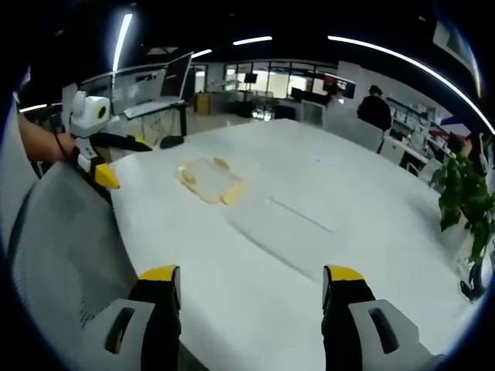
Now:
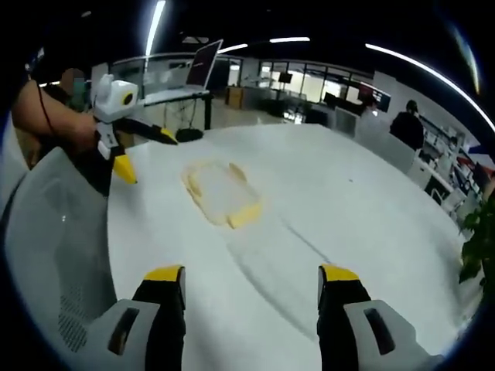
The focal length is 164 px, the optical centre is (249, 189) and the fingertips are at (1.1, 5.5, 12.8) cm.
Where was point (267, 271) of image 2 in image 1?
[262, 232]
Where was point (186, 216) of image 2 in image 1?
[185, 201]
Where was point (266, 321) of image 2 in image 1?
[271, 270]
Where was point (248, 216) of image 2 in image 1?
[236, 195]
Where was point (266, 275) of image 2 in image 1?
[262, 235]
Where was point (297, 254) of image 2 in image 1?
[284, 218]
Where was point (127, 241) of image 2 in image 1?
[137, 231]
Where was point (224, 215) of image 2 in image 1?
[217, 196]
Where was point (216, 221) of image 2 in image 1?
[211, 201]
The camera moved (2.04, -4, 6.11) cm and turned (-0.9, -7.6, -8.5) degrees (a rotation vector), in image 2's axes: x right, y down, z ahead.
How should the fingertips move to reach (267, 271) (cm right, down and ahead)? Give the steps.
Same point in image 1: (262, 232)
Lens distortion: too large to triangulate
Estimated depth ≈ 19.9 cm
Right of the camera ≈ 2.4 cm
Down from the camera ≈ 11.0 cm
From the fingertips = (right, down, depth) − fingertips = (2.4, 11.0, 19.9) − (1.1, 5.5, 12.8) = (1.3, 5.5, 7.1) cm
Is that point where the fingertips would close? no
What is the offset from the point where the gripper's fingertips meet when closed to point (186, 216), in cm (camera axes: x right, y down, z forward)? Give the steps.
Same point in image 1: (185, 201)
Lens distortion: small
Without the rotation = (185, 201) rotated by (0.9, 7.6, 8.5) degrees = (208, 190)
Parallax in y = 190 − 216 = -26 px
Pixels from centre = 190 − 189 = 1 px
Depth = (focal length × move down − pixels from centre × move ahead) / parallax = (164 × (-4) − 1 × 6.11) / (-26) = (-656 − 6.11) / (-26) = -662.11 / (-26) = 25.5 cm
Right of the camera ≈ -10.6 cm
Down from the camera ≈ 4.4 cm
From the fingertips = (right, down, depth) − fingertips = (-10.6, 4.4, 25.5) − (1.1, 5.5, 12.8) = (-11.7, -1.1, 12.7) cm
Is that point where the fingertips would close? no
